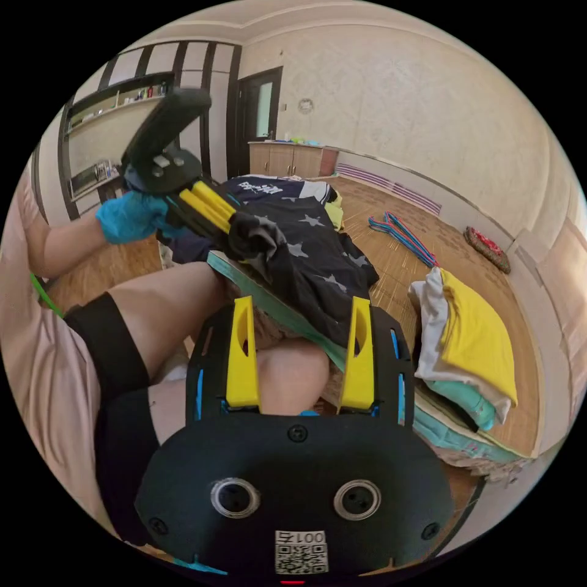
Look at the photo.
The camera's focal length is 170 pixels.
Q1. How far off is the point at (402, 274) from whoever took this picture?
A1. roughly 47.4 centimetres

Q2. How much distance separates the camera from the point at (350, 165)?
A2. roughly 156.0 centimetres

Q3. How far away does the point at (243, 170) sit from the point where this was shot?
A3. roughly 244.8 centimetres

Q4. Is the point at (413, 299) set back farther from the camera than the point at (365, 420)?
A4. yes

Q5. which is nearer, the point at (261, 213) or the point at (310, 161)
A5. the point at (261, 213)

Q6. What's the length of the vector from the point at (310, 161) to the point at (261, 213)?
A6. roughly 154.6 centimetres

Q7. Give me the direct distance from the point at (402, 274) to the point at (413, 299).
A7. roughly 11.5 centimetres

